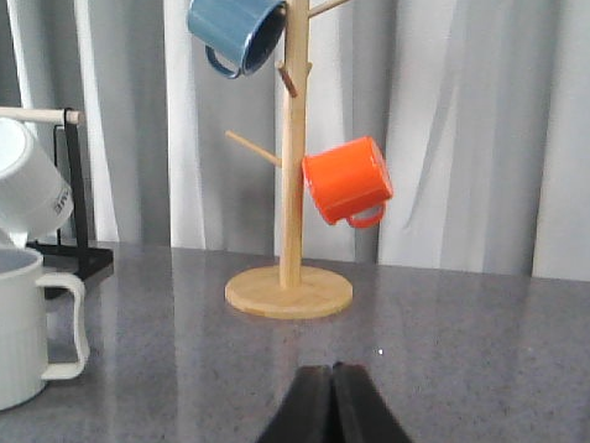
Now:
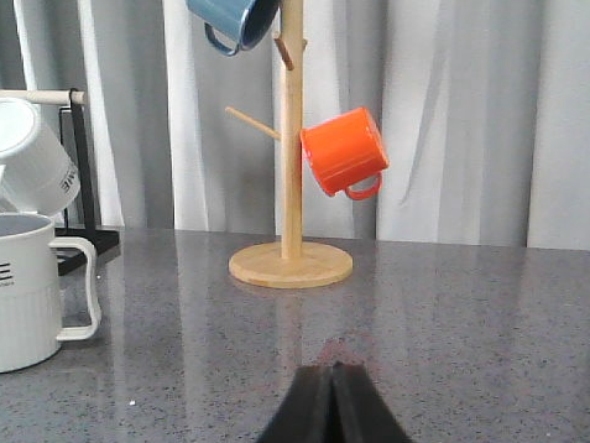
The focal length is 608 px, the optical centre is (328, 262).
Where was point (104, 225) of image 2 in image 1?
[98, 241]
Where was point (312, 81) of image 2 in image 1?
[315, 102]
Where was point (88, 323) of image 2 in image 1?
[76, 360]
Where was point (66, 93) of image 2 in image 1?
[60, 112]
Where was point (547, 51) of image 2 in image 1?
[557, 77]
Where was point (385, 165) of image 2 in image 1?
[389, 195]
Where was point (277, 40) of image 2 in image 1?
[281, 69]
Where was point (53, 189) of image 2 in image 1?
[45, 212]
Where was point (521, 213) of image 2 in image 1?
[526, 241]
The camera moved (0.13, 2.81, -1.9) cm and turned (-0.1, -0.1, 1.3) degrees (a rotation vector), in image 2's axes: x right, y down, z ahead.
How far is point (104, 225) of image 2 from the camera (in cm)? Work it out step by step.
Same point in image 1: (98, 241)
Lens distortion: small
Corrected for the turn = (98, 241) rotated by (0.1, 0.1, -1.3) degrees = (99, 245)
Disparity in y = 245 - 225 = 20 px
Pixels from centre = 245 - 262 = -17 px
Depth = (focal length * move down - pixels from centre * move ahead) / disparity = (608 * 2.81 - (-17) * (-1.9)) / 20 = (1708.48 - 32.3) / 20 = 1676.18 / 20 = 83.8 cm
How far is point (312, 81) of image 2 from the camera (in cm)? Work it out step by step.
Same point in image 1: (315, 102)
Lens distortion: small
Corrected for the turn = (315, 102) rotated by (0.1, 0.1, -1.3) degrees = (312, 101)
Disparity in y = 101 - 81 = 20 px
Pixels from centre = 101 - 262 = -161 px
Depth = (focal length * move down - pixels from centre * move ahead) / disparity = (608 * 2.81 - (-161) * (-1.9)) / 20 = (1708.48 - 305.9) / 20 = 1402.58 / 20 = 70.1 cm
